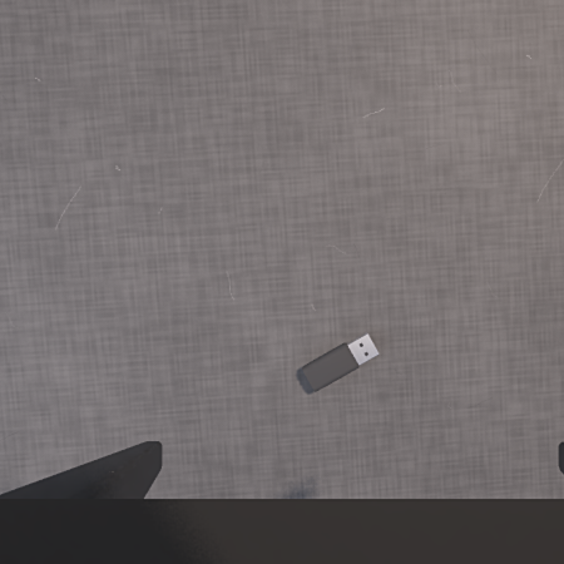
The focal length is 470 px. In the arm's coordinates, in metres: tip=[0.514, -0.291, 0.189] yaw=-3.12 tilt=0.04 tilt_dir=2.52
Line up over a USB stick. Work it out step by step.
USB stick: pixel (339, 361)
Spot straight below the gripper: (336, 355)
Gap right in the picture ≈ 0.001 m
Gap up in the picture ≈ -0.003 m
Picture right, in the arm's axes = (cos(yaw), sin(yaw)) = (cos(-3.12), sin(-3.12)) = (-1.000, -0.022)
Picture up, in the arm's axes = (-sin(yaw), cos(yaw)) = (0.022, -1.000)
Move = gap right * picture right + gap up * picture up = 0.001 * (-1.000, -0.022) + (-0.003) * (0.022, -1.000) = (-0.001, 0.003) m
Target = tip + move = (0.514, -0.291) + (-0.001, 0.003) = (0.513, -0.288) m
Distance to move = sqrt((-0.001)^2 + 0.003^2) = 0.003 m
Lined up already (within 0.02 m)? 0.003 < 0.02, so yes
